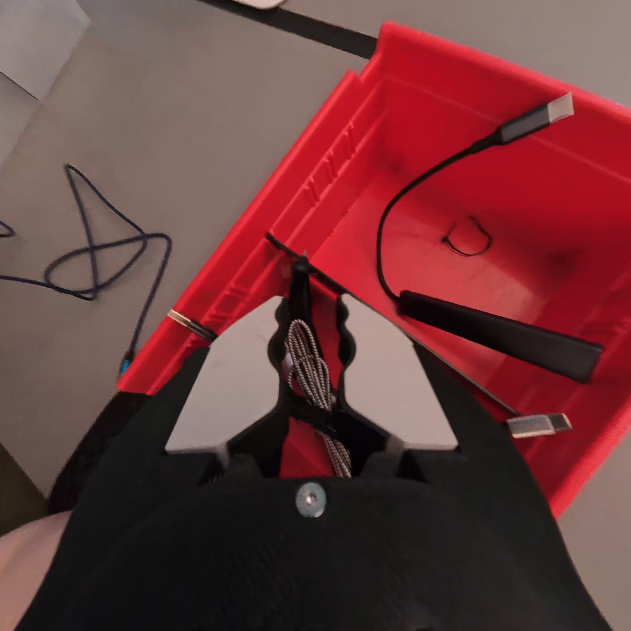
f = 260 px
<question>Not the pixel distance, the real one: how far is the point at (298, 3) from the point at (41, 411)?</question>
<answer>550 millimeters.</answer>
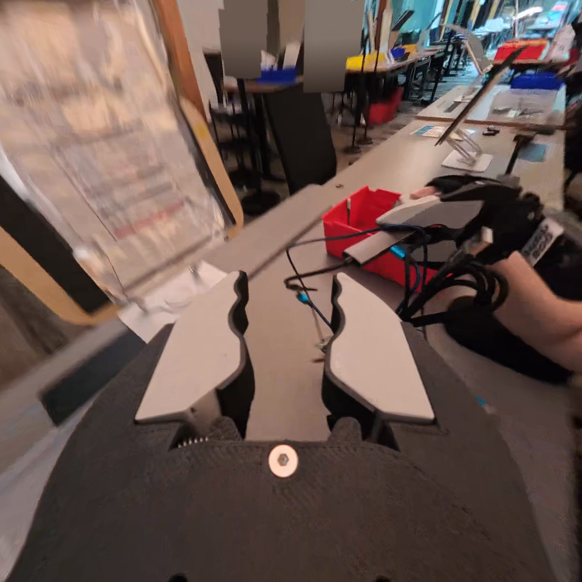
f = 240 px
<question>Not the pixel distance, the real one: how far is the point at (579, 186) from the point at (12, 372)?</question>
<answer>4267 millimeters.</answer>
